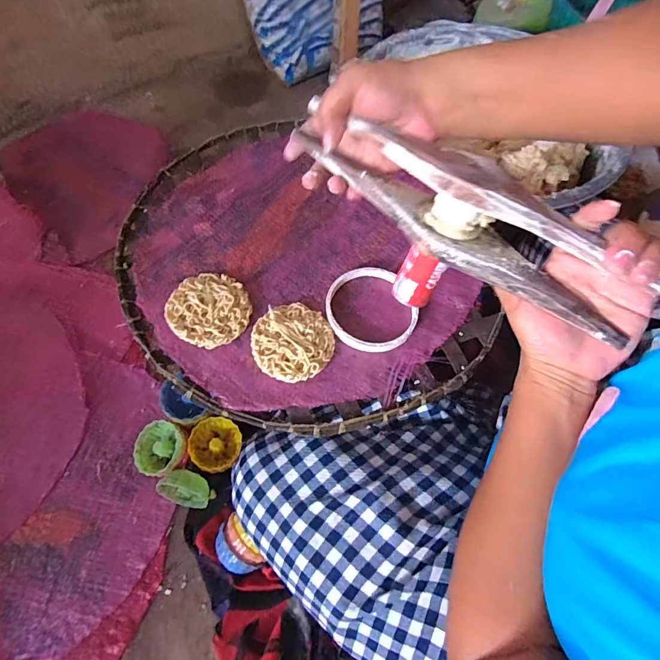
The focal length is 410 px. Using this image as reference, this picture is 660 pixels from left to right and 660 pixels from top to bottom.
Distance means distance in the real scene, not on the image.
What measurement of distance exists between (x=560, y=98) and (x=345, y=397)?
0.868 ft

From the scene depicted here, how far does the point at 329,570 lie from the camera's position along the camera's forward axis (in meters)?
0.348

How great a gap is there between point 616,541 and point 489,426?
28.2cm

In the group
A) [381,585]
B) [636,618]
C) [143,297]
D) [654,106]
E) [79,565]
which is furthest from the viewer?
[79,565]

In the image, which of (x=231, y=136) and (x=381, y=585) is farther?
(x=231, y=136)

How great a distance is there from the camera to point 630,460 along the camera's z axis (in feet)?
0.720

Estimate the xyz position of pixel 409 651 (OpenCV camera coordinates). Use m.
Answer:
(0.065, 0.262, 0.333)

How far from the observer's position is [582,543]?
0.209 m

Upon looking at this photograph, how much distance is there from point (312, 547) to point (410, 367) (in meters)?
0.179

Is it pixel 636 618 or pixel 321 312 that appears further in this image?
pixel 321 312

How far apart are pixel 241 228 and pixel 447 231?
23.1cm

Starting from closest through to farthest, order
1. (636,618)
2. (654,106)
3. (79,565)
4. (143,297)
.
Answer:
(636,618) → (654,106) → (143,297) → (79,565)

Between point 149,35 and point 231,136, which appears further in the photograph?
point 149,35

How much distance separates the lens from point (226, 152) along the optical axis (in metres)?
0.483

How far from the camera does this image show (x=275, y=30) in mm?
807

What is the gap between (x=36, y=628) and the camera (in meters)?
0.437

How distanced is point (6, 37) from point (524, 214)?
3.023ft

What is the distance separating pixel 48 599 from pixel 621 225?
0.642m

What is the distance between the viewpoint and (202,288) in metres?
0.386

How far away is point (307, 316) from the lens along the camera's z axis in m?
0.382

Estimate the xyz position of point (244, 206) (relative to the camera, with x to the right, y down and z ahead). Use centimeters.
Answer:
(-9.4, -13.5, 45.0)

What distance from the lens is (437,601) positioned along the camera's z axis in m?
0.332

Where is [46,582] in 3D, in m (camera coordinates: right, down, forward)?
(-0.317, 0.282, 0.457)
